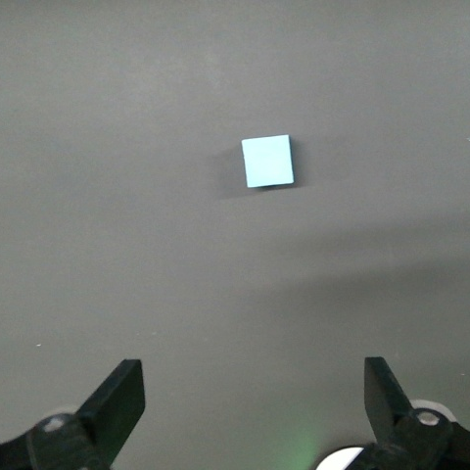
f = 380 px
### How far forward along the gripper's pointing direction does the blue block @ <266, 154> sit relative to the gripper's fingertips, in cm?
32.4

